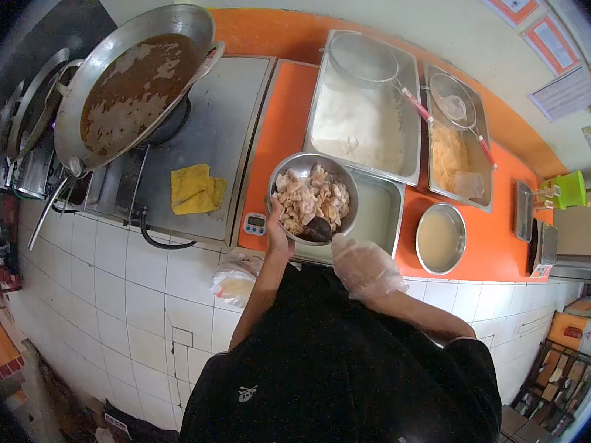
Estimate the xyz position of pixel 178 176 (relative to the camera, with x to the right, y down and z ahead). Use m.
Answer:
(-0.363, -0.140, 0.628)

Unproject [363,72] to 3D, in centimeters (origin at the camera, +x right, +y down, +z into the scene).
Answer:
(22.9, -50.9, 62.5)

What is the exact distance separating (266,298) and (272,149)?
43.2 centimetres

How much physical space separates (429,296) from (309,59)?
6.004 ft

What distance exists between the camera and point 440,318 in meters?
0.318

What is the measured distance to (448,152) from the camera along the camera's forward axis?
69.7 cm

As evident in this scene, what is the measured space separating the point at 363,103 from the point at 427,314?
639 mm

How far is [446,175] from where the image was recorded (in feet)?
2.260

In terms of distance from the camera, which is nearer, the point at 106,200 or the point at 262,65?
the point at 106,200

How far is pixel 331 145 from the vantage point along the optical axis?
641 millimetres

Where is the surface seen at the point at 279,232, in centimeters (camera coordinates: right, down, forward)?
(-3.0, 2.1, 43.1)

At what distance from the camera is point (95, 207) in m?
0.593

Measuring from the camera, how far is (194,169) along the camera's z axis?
2.078 feet

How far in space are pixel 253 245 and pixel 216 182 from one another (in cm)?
21.7

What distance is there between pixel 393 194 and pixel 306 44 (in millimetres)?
639

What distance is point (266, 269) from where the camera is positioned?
42.6cm

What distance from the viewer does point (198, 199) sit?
24.03 inches

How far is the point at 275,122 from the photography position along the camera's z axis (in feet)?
2.165

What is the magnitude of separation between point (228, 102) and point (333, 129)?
364 millimetres
